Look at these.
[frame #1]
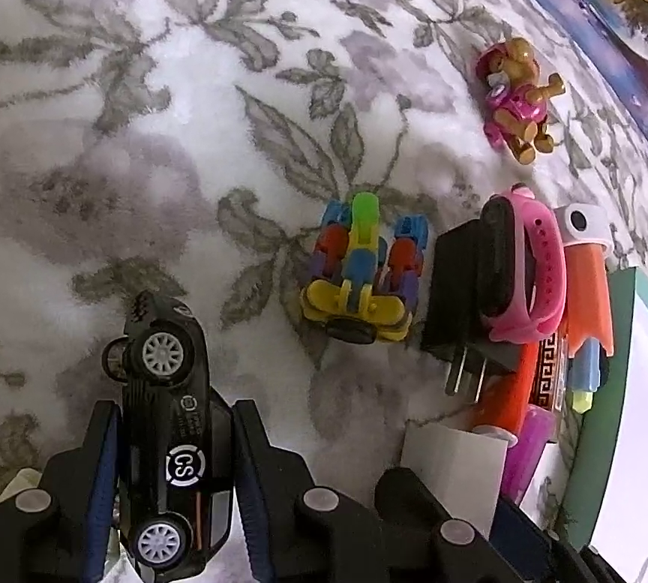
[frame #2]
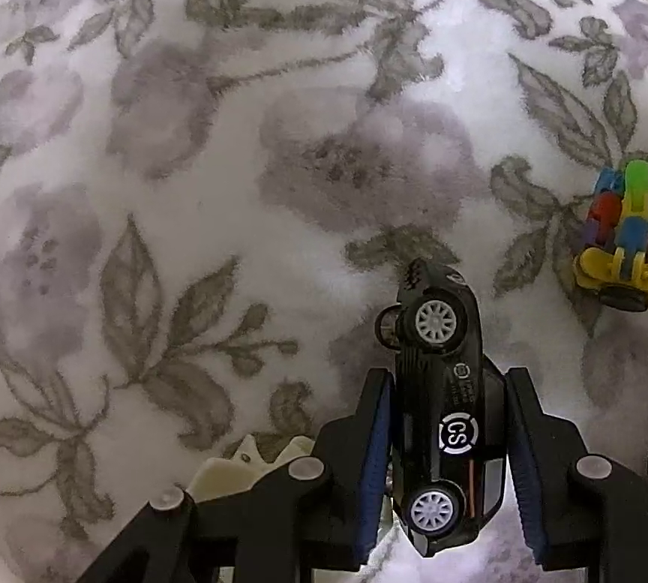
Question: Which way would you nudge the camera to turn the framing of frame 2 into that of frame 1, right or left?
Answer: right

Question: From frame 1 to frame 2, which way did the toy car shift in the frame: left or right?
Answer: right

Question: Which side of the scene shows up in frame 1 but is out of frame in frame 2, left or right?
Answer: right

